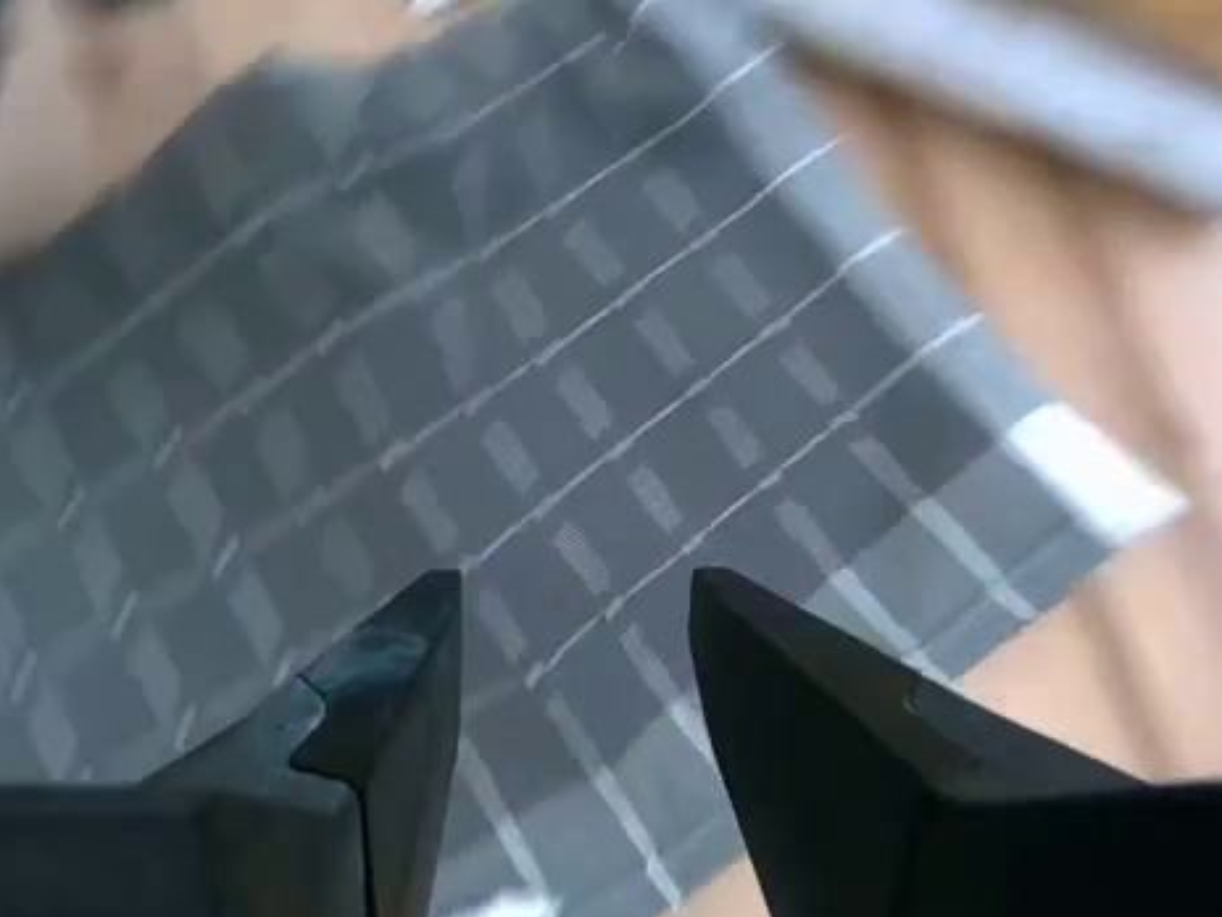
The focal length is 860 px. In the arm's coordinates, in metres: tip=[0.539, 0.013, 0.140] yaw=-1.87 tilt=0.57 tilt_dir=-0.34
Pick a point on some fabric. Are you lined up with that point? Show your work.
Fabric: pixel (496, 317)
Where the gripper would land: (519, 639)
Error right in the picture ≈ -0.007 m
Error up in the picture ≈ 0.095 m
Picture right, in the arm's axes = (cos(yaw), sin(yaw)) = (cos(-1.87), sin(-1.87)) = (-0.295, -0.956)
Picture up, in the arm's axes = (-sin(yaw), cos(yaw)) = (0.956, -0.295)
Move = error right × picture right + error up × picture up = -0.007 × (-0.295, -0.956) + 0.095 × (0.956, -0.295) = (0.093, -0.021) m
Target = tip + move = (0.539, 0.013) + (0.093, -0.021) = (0.632, -0.008) m
Length of the move = √(0.093² + (-0.021)²) = 0.095 m
Lined up (within 0.02 m)? 0.095 ≥ 0.02, so no
